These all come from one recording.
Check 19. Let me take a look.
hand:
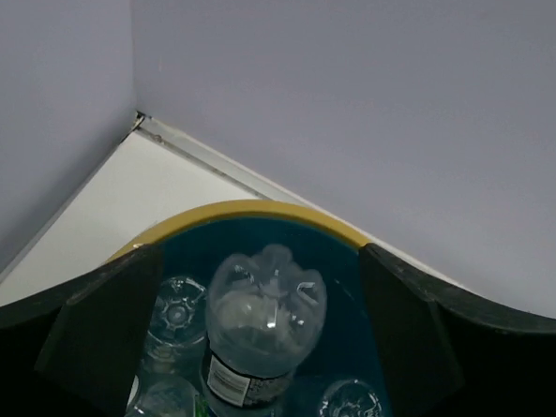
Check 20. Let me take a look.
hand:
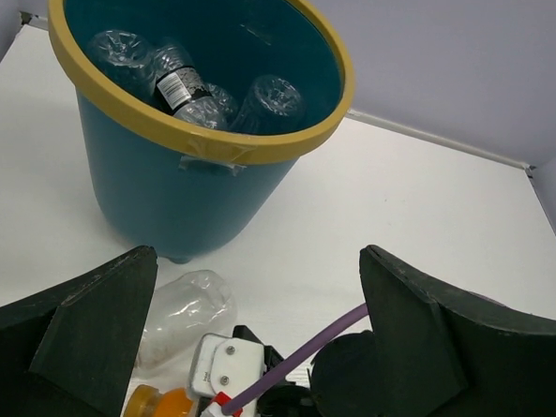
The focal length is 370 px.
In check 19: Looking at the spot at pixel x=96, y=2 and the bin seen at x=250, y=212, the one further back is the spot at pixel x=96, y=2.
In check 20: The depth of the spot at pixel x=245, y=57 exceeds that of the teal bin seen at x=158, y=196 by 10 centimetres.
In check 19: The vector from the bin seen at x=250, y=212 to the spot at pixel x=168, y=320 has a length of 10 centimetres.
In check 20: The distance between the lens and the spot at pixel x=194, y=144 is 23 centimetres.
